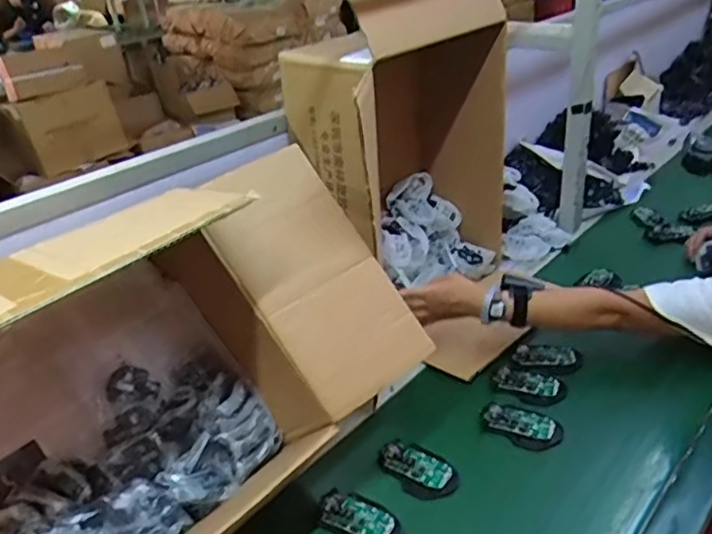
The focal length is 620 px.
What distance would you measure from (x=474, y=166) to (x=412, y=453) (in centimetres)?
66.5

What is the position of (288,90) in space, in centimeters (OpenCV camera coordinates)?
(-11.1, -29.1, 103.1)

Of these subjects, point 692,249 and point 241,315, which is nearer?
point 241,315

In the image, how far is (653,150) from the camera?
1710 mm

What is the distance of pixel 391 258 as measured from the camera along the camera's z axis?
3.856 feet

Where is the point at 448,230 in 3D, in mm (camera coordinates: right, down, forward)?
(192, -77, 1290)

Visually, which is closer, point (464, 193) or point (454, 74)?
point (454, 74)

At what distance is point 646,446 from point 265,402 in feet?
1.712

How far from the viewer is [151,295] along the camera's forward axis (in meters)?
0.907

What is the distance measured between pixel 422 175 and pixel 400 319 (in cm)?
57.8

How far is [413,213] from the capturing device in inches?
49.90

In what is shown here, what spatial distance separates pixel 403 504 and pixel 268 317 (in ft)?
0.983

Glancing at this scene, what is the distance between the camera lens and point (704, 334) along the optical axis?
3.107ft

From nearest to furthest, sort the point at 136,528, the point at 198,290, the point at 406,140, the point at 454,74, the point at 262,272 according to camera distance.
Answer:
the point at 136,528, the point at 262,272, the point at 198,290, the point at 454,74, the point at 406,140

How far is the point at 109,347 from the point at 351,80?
516mm

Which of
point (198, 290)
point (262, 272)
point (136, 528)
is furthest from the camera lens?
point (198, 290)

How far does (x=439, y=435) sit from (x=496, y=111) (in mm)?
634

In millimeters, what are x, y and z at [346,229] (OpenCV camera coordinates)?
(-12, -50, 819)

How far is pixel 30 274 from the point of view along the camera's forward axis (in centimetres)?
58.1

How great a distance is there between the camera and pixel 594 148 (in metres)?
1.654

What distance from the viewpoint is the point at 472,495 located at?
816 millimetres

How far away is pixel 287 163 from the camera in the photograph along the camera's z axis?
82.3 cm

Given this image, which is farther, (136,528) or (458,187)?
(458,187)
